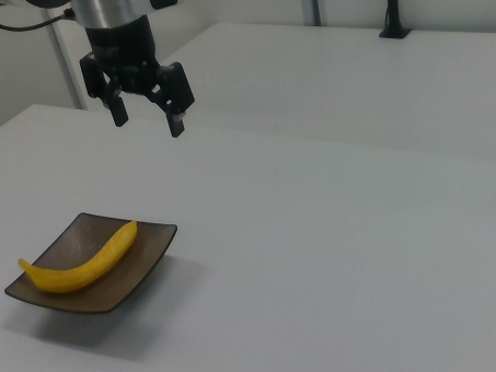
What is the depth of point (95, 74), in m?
0.873
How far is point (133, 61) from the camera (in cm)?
80.2
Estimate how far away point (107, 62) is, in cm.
80.1
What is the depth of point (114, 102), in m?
0.894
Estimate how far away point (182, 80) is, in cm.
83.1
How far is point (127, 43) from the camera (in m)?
0.787
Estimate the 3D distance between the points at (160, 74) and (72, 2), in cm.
13.1
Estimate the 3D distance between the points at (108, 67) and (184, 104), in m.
0.101
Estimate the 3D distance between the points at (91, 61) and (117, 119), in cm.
8.8
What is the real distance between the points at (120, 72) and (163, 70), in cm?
6.4
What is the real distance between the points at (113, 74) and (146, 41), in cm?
7.0
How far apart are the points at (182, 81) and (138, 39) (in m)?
0.074
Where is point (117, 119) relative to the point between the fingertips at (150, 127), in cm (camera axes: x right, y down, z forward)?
-4.5, -1.1, 0.2
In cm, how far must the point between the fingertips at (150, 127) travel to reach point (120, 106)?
5.0
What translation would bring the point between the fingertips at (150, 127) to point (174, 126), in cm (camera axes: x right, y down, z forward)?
4.0, 0.1, -3.4
